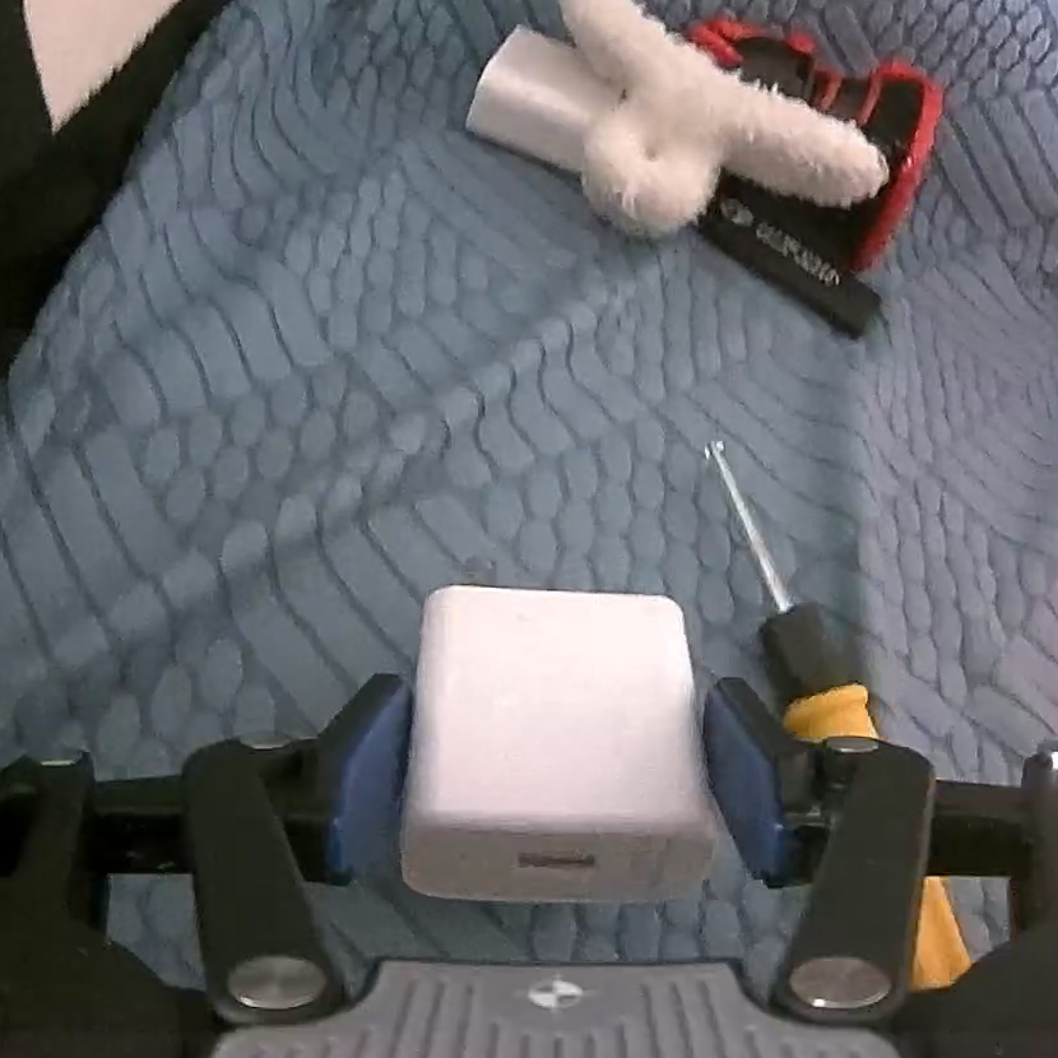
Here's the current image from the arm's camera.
Question: Would the blue textured cushion located at (x=346, y=363) get closer to the centre if the camera's view shifted right?
Answer: No.

Question: In which direction, right or left, would the blue textured cushion located at (x=346, y=363) travel across the frame if it were taken away from the middle?
Answer: Left.

